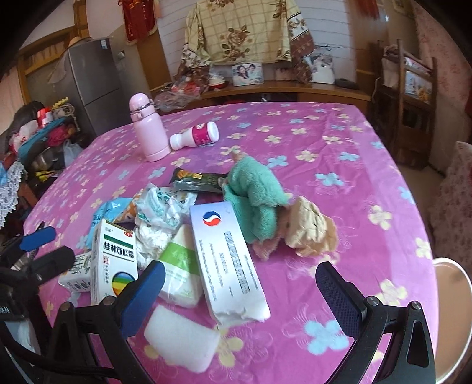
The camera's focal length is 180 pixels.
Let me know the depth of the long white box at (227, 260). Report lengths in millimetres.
154 millimetres

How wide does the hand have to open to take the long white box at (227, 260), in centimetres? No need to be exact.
5 centimetres

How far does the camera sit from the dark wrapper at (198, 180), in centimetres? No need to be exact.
25 centimetres

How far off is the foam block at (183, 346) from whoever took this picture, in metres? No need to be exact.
0.10 metres

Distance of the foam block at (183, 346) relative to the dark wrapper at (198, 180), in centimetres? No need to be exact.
20 centimetres

